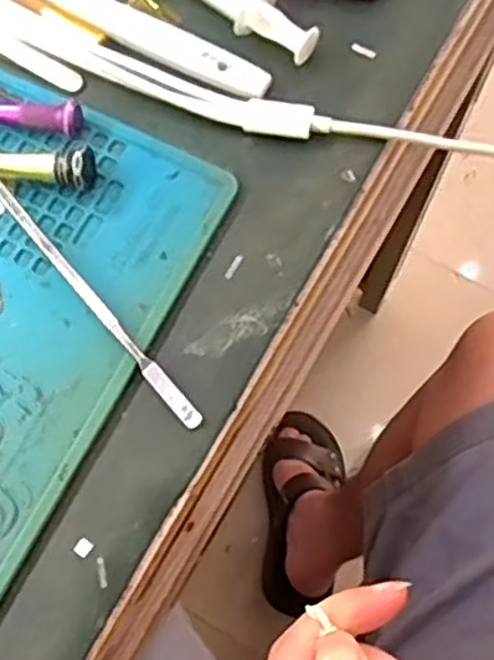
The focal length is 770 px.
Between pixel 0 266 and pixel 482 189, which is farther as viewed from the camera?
pixel 482 189

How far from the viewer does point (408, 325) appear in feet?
3.573

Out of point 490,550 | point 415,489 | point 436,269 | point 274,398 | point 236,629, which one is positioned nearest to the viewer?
point 274,398

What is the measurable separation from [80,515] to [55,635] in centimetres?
4.0

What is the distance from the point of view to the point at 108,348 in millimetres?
275

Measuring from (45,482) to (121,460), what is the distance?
0.089 feet

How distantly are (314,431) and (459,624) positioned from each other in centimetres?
56.5

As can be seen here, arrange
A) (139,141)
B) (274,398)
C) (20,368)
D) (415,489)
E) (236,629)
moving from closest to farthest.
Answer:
1. (20,368)
2. (139,141)
3. (274,398)
4. (415,489)
5. (236,629)

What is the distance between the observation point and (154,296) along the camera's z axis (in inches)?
11.11

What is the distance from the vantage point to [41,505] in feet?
0.842

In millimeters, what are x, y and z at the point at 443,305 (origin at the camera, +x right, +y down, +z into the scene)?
(277, -33, 1097)

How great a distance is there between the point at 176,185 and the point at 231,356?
7.1 cm

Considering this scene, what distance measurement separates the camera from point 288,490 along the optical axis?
3.065 feet

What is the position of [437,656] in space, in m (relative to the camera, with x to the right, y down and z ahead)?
(0.116, 0.199, 0.454)

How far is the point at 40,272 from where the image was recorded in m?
0.287

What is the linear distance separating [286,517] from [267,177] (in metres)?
0.659

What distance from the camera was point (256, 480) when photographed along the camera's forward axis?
0.987 meters

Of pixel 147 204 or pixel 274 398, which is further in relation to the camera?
pixel 274 398

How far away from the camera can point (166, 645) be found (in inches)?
17.82

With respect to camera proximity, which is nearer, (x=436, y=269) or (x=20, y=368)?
(x=20, y=368)

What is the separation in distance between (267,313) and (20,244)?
0.098m

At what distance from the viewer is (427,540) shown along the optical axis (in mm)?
507

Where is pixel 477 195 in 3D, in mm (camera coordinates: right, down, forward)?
(338, -194, 1158)
